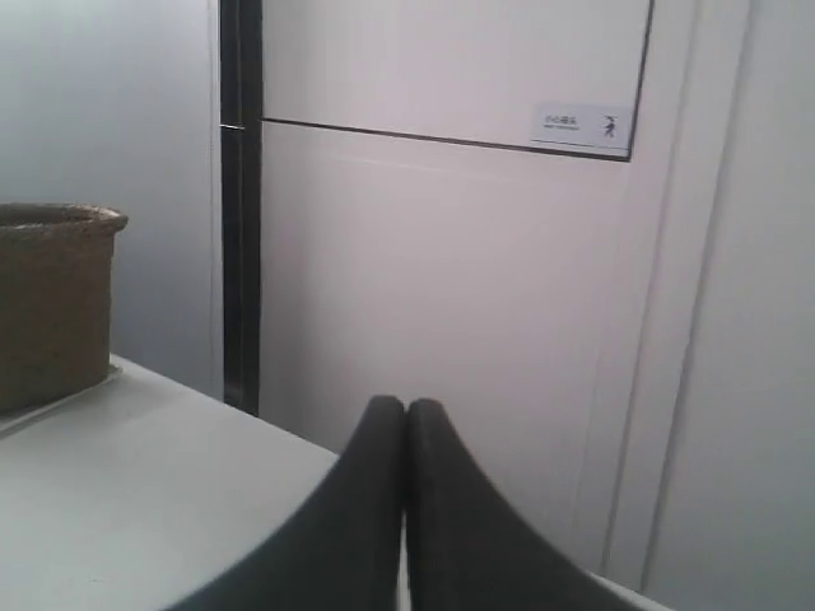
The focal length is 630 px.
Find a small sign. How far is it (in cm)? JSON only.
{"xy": [581, 124], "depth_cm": 97.6}
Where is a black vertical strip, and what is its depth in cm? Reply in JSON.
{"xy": [241, 203], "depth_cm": 135.3}
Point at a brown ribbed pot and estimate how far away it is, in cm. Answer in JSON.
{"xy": [45, 307], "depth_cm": 80.1}
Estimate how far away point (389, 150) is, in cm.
117.6
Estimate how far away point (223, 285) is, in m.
1.370
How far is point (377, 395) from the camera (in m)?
1.294
